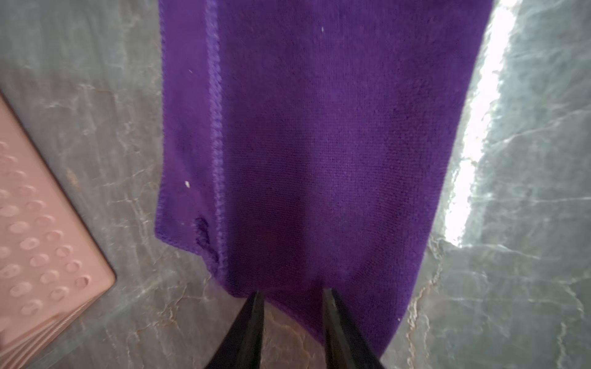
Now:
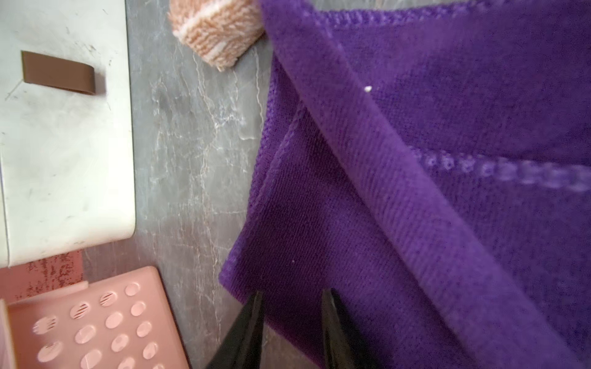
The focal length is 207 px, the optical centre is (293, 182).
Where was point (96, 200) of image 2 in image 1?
out of view
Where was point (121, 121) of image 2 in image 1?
out of view
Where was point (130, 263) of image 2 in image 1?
out of view
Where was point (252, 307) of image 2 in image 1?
on the gripper
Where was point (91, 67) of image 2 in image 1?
out of view
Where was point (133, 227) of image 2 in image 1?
out of view
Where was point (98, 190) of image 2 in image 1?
out of view
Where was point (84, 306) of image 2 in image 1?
out of view
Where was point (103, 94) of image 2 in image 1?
out of view
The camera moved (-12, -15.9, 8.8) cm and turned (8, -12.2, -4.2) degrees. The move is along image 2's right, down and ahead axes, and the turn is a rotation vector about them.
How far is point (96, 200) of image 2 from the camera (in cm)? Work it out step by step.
In image 1: out of view, so can't triangulate
Depth by eye ≈ 18.1 cm
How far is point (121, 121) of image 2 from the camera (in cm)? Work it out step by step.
In image 1: out of view, so can't triangulate
Depth by eye ≈ 19.2 cm
